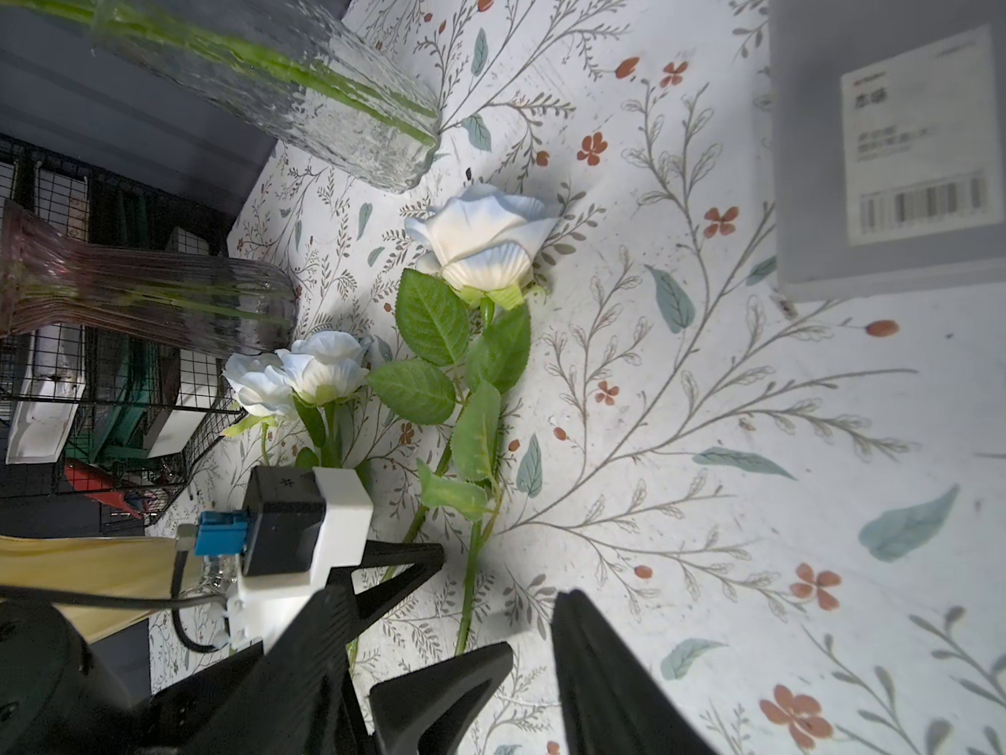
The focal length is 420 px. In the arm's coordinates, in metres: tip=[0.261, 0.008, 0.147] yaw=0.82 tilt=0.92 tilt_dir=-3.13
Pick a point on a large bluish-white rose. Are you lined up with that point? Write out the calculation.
Large bluish-white rose: pixel (485, 234)
Where the gripper would land if lowered straight down: (455, 610)
Error right in the image ~ -0.056 m (as if seen from straight overhead; perspective puts the point's pixel right of the landing spot)
Error up in the image ~ 0.130 m
Image right, in the arm's axes = (cos(yaw), sin(yaw)) = (cos(0.82), sin(0.82)) = (0.682, 0.731)
Image up, in the arm's axes = (-sin(yaw), cos(yaw)) = (-0.731, 0.682)
Move = error right * image right + error up * image up = -0.056 * (0.682, 0.731) + 0.130 * (-0.731, 0.682) = (-0.133, 0.048) m
New position = tip + move = (0.261, 0.008) + (-0.133, 0.048) = (0.128, 0.056) m
Length of the move = sqrt((-0.133)**2 + 0.048**2) = 0.141 m
Lined up (within 0.02 m)? 0.141 >= 0.02, so no
